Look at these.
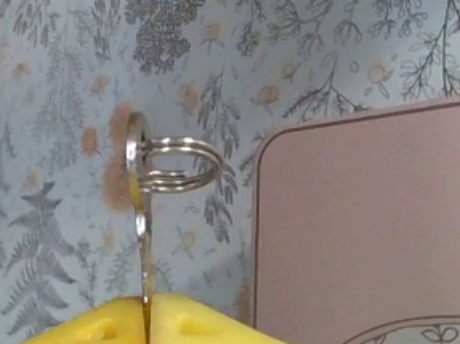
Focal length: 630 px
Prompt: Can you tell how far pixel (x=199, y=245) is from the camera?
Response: 38.1 centimetres

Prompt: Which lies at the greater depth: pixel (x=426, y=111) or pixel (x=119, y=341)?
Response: pixel (x=426, y=111)

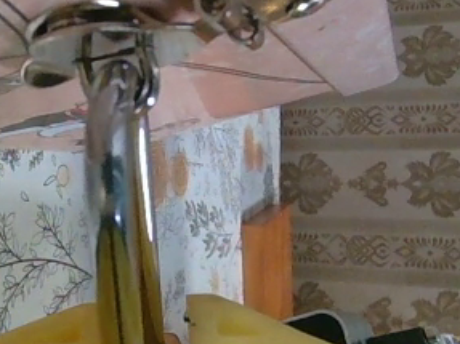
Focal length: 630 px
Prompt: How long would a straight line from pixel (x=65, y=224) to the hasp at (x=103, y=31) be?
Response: 18.6 centimetres

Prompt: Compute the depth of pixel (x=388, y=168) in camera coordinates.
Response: 70.4 centimetres

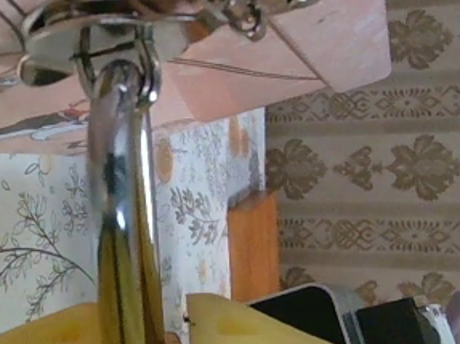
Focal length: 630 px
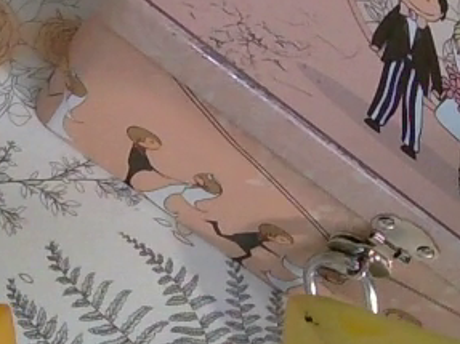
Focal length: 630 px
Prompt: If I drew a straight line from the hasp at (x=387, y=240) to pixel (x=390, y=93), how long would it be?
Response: 4.8 centimetres

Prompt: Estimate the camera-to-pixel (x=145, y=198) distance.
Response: 24.7 centimetres

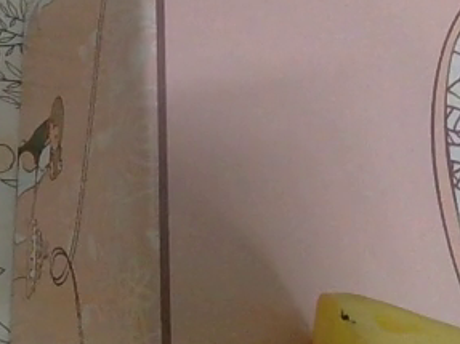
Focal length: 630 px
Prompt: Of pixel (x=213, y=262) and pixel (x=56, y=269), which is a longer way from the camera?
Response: pixel (x=56, y=269)

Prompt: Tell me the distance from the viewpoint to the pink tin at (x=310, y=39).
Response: 11.4 centimetres

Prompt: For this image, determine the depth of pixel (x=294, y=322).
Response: 10.0 centimetres

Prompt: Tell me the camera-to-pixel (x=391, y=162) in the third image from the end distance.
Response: 69.8 centimetres

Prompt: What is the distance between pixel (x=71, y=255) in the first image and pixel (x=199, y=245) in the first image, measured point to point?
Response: 12.8 centimetres

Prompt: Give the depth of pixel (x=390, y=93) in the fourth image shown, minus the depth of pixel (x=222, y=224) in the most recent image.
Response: 11.7 centimetres

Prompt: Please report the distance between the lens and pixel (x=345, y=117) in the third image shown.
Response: 71.4 centimetres

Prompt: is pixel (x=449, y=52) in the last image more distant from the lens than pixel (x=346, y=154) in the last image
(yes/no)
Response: yes

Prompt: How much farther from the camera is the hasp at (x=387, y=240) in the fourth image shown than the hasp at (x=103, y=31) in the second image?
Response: 13.7 centimetres

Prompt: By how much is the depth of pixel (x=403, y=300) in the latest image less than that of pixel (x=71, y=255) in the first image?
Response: 34.7 centimetres

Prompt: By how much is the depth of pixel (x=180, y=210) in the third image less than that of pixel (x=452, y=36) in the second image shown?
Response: 30.5 centimetres

